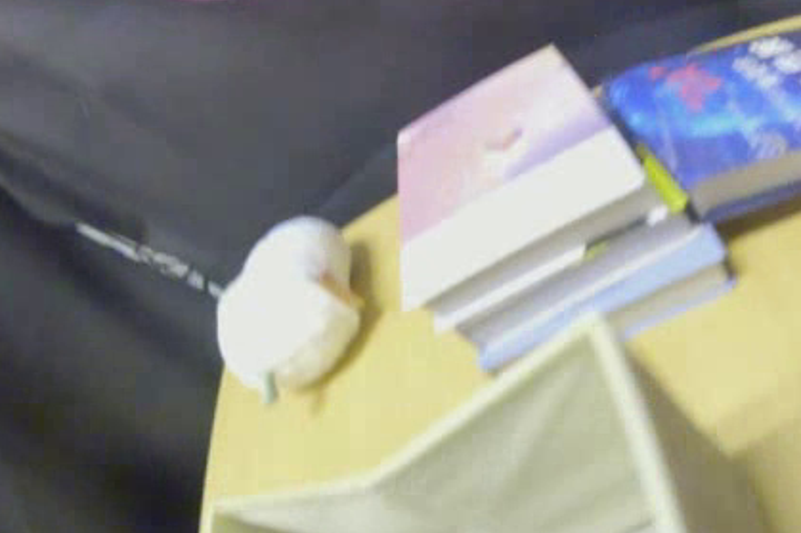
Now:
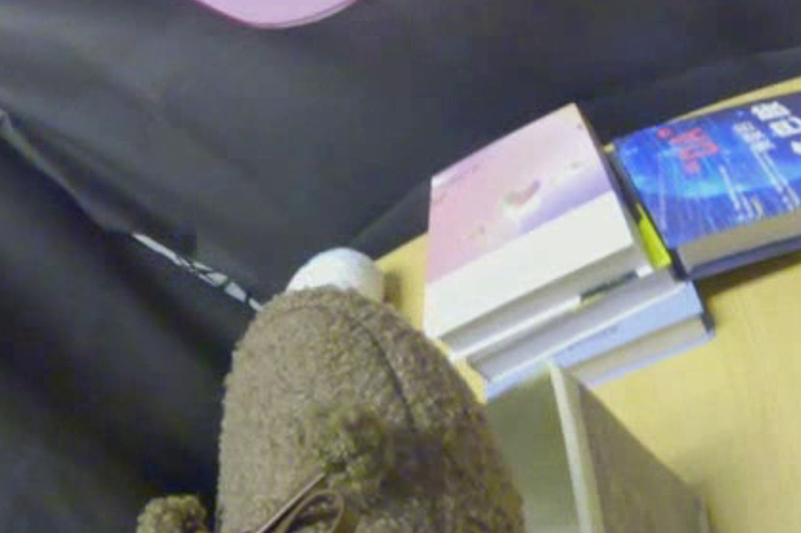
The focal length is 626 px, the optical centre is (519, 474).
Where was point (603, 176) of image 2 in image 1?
[596, 116]
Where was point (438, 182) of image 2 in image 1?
[405, 138]
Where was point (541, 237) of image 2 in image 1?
[533, 182]
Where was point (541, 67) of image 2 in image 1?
[510, 19]
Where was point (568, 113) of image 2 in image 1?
[547, 56]
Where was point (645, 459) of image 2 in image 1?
[687, 429]
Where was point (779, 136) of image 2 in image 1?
[786, 71]
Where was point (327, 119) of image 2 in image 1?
[277, 86]
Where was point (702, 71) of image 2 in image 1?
[685, 17]
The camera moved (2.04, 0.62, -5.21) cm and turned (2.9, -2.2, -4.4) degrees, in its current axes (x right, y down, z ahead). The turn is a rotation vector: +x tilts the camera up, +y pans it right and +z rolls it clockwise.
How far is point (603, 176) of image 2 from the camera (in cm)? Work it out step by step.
In image 1: (596, 116)
Lens distortion: too large to triangulate
Estimated depth ≈ 38.6 cm
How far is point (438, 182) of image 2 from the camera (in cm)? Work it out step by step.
In image 1: (405, 138)
Lens distortion: too large to triangulate
Estimated depth ≈ 51.8 cm
